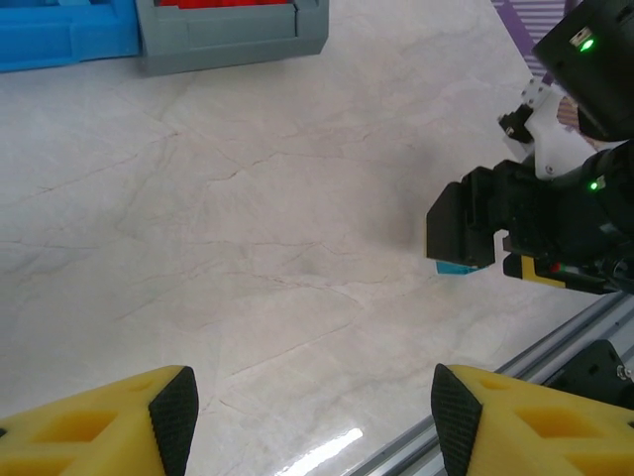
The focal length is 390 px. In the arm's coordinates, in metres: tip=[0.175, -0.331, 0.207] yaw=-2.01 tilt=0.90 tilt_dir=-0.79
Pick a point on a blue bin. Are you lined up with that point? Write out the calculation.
Blue bin: pixel (45, 34)
Spot straight below the gripper: (199, 391)
Gap right in the image ~ -0.121 m
Gap up in the image ~ 0.208 m
Image right, in the arm's axes = (cos(yaw), sin(yaw)) = (cos(-2.01), sin(-2.01)) = (-0.425, -0.905)
Image up, in the arm's axes = (-sin(yaw), cos(yaw)) = (0.905, -0.425)
Move = gap right * image right + gap up * image up = -0.121 * (-0.425, -0.905) + 0.208 * (0.905, -0.425) = (0.240, 0.021) m
New position = tip + move = (0.175, -0.331) + (0.240, 0.021) = (0.415, -0.310) m
Distance to move = sqrt(0.240**2 + 0.021**2) = 0.241 m
Lined up (within 0.02 m)? 0.241 >= 0.02, so no
